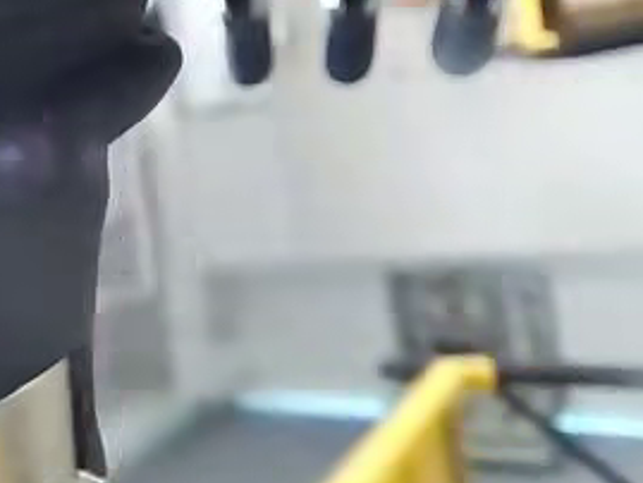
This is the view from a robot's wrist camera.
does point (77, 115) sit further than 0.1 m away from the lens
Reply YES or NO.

NO

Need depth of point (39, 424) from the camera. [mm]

~83 mm

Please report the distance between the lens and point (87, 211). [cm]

~7.5 cm

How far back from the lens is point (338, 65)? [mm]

~177 mm

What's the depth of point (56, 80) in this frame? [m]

~0.063 m

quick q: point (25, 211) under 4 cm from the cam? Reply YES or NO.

NO

